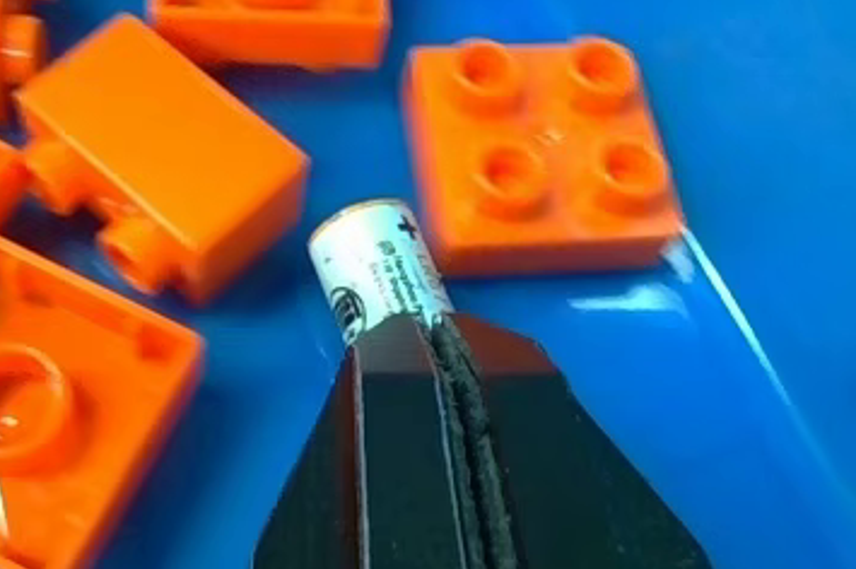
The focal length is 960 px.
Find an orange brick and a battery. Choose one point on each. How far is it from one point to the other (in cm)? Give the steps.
Orange brick: pixel (541, 162), depth ≈ 12.3 cm
Battery: pixel (370, 251), depth ≈ 11.7 cm
Offset across the image ≈ 2.6 cm
Depth offset = 12.3 − 11.7 = 0.6 cm
Total distance = √(offset across the image² + depth offset²) = √(2.6² + 0.6²) = 2.7 cm
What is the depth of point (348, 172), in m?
0.134
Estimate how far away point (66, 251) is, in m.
0.121
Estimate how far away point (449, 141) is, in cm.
12.7
